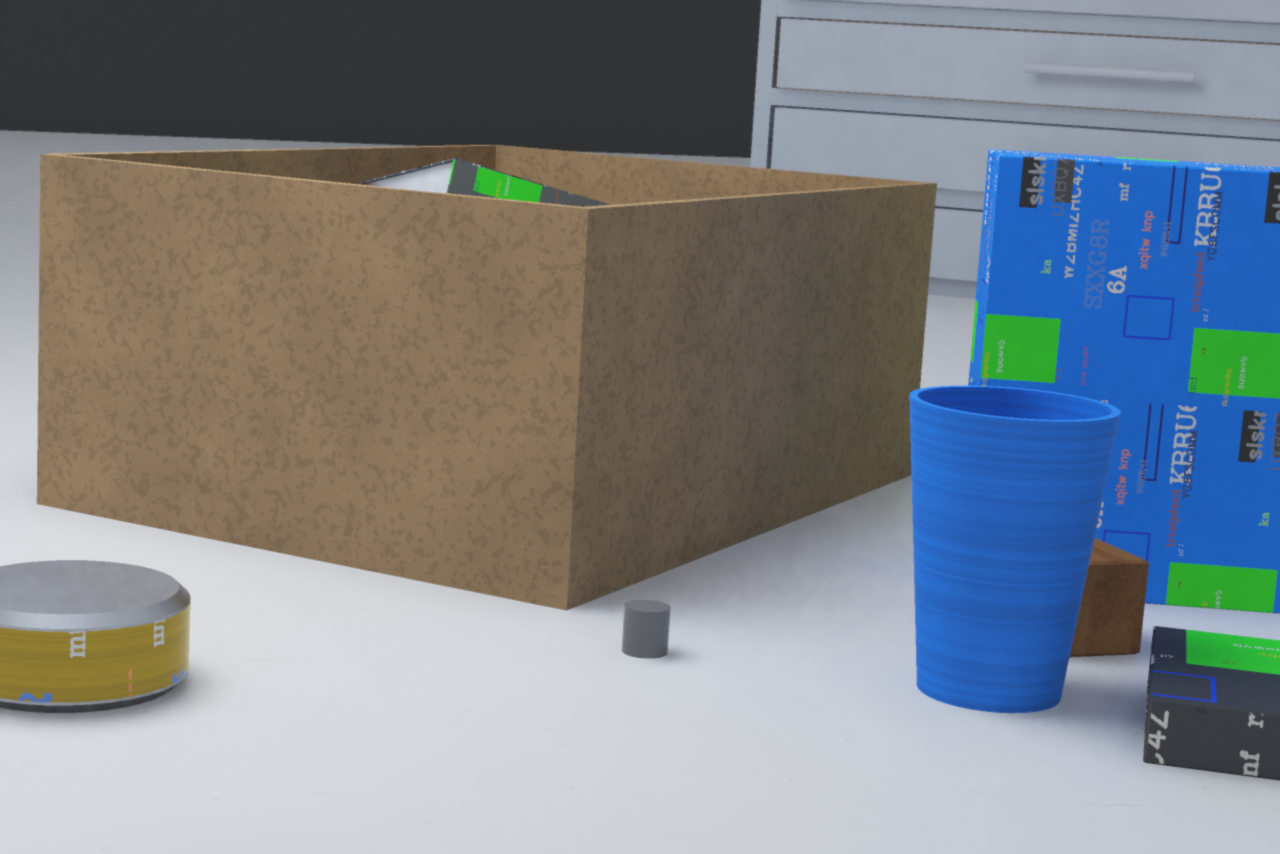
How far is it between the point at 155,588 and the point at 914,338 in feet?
1.889

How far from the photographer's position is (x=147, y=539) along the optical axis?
3.258 ft

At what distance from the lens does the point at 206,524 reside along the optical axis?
39.41 inches

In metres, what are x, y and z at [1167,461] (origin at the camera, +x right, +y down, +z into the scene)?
(0.238, 0.016, 0.972)

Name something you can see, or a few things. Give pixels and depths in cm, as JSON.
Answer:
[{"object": "can", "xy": [90, 635], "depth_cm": 73.3}, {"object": "cup", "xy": [1002, 538], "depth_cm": 78.6}]

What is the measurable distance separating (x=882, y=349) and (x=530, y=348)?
1.110 feet

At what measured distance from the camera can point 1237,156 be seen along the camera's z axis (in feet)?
6.942

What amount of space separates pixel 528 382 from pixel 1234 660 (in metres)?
0.307

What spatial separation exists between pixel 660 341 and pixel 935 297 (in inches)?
51.61

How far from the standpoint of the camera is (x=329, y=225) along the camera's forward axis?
946mm

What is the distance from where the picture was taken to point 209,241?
979 millimetres

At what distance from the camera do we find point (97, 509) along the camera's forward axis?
3.386 feet

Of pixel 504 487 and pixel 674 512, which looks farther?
pixel 674 512

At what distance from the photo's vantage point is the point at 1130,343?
96.4 centimetres

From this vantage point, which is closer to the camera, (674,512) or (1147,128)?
(674,512)

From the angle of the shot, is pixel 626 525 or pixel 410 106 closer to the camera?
pixel 626 525

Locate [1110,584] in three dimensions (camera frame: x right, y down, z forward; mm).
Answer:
(193, 65, 885)

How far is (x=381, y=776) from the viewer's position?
2.282ft
